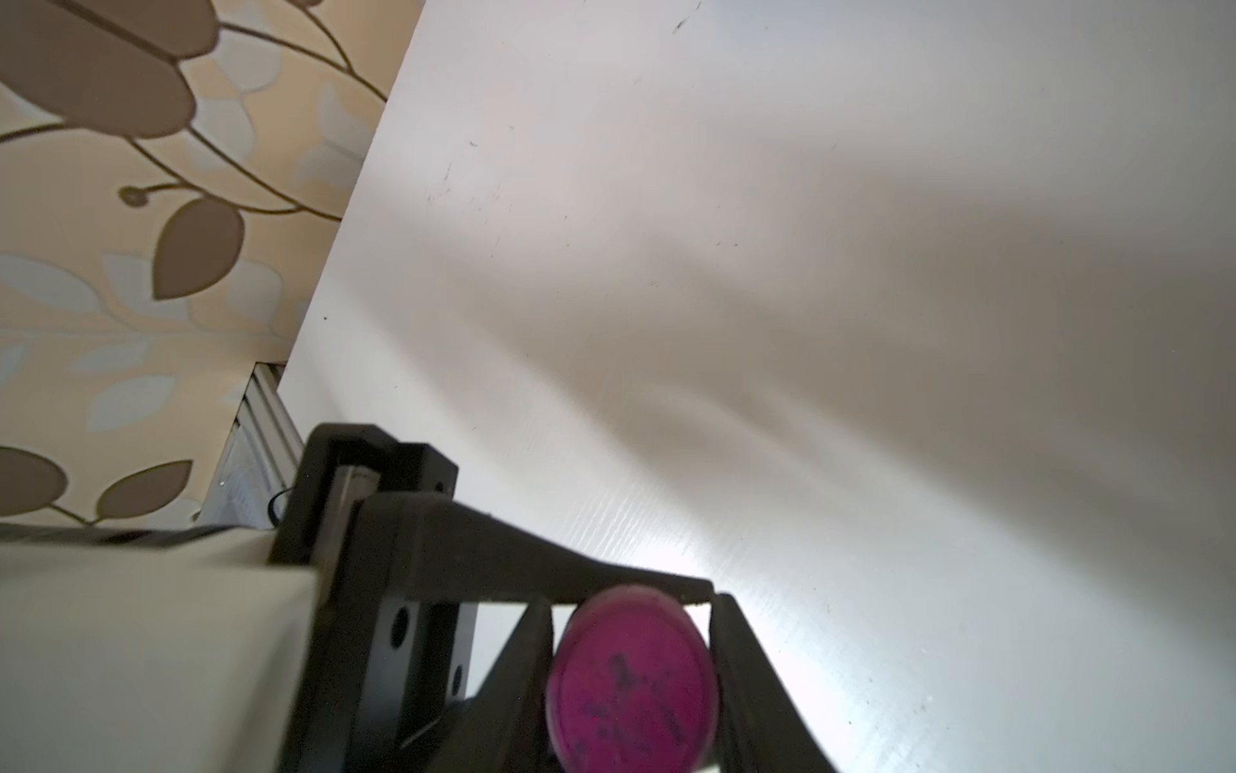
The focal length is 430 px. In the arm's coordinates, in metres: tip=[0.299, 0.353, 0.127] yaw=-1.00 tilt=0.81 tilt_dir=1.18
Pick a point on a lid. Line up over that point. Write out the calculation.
Lid: at (633, 675)
Spot straight below the gripper: (758, 546)
Error right in the picture ≈ 0.013 m (measured parallel to the ground, though from here the point appears left of the landing spot)
Error up in the picture ≈ 0.002 m
Picture right, in the arm's axes = (cos(yaw), sin(yaw)) = (cos(-1.00), sin(-1.00)) = (0.540, -0.841)
Picture up, in the arm's axes = (-sin(yaw), cos(yaw)) = (0.841, 0.540)
Move = error right * picture right + error up * picture up = 0.013 * (0.540, -0.841) + 0.002 * (0.841, 0.540) = (0.009, -0.010) m
Goal = tip + move = (0.299, 0.353) + (0.009, -0.010) = (0.308, 0.343) m
Distance to move = sqrt(0.009^2 + (-0.010)^2) = 0.013 m
Lined up before moving (within 0.02 m)? 0.013 < 0.02, so yes
